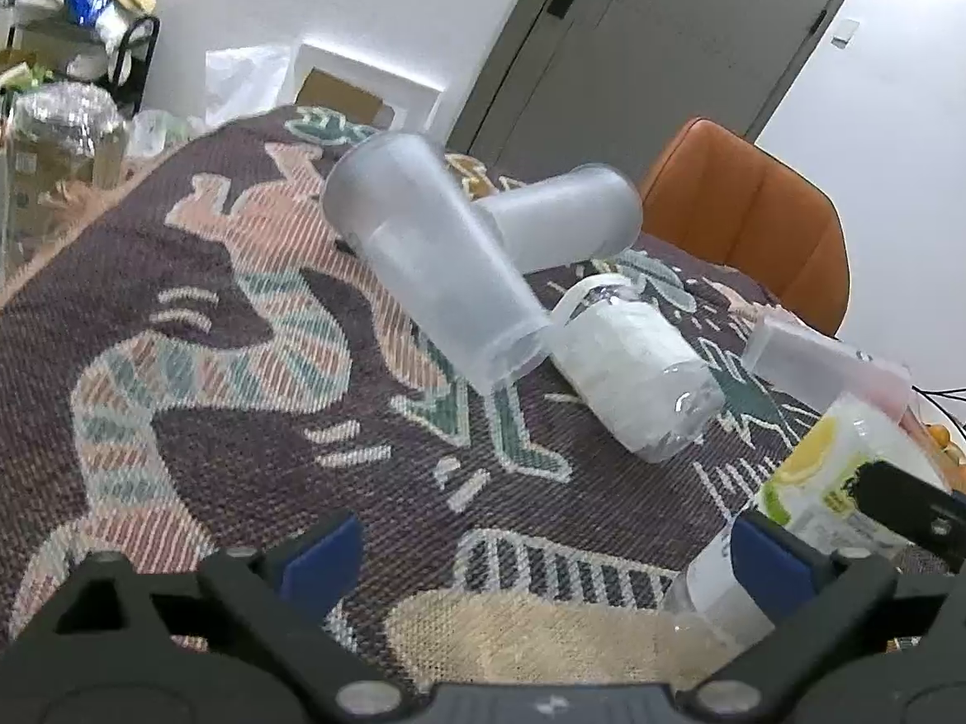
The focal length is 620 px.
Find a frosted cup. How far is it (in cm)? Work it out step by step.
Position in the image: (393, 199)
Endpoints: (390, 292), (489, 228)
Apparent span = sqrt((489 - 390)**2 + (292 - 228)**2) = 118 px
Physical span ~ 6.2 cm
Depth = focal length * physical span / apparent span = 620 * 6.2 / 118 = 32.6 cm
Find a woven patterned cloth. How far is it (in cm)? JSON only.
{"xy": [201, 377], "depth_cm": 23.6}
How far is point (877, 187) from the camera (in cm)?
131.7
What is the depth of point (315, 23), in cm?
145.1
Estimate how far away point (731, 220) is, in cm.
97.9
